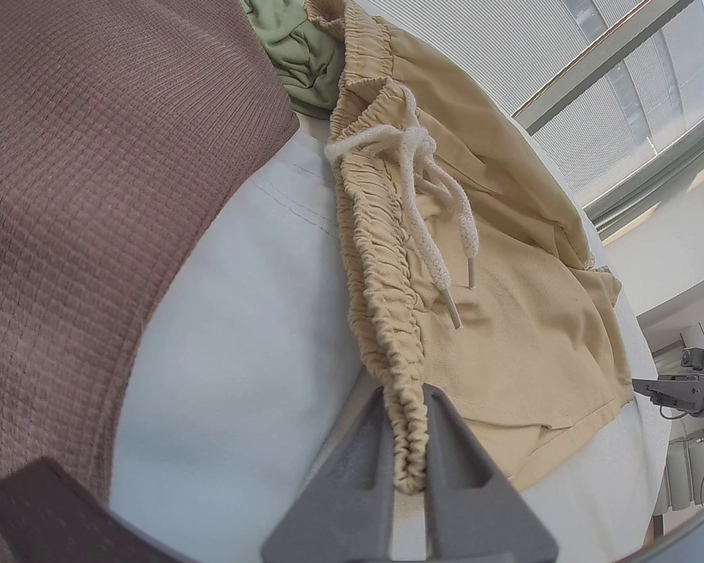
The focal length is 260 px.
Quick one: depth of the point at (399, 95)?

I'd estimate 0.110 m.

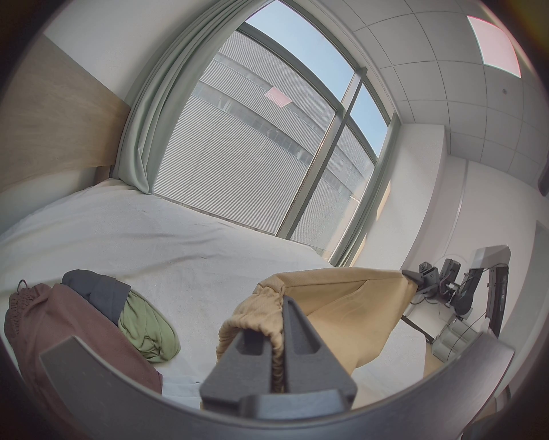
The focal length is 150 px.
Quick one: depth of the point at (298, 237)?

I'd estimate 1.668 m.

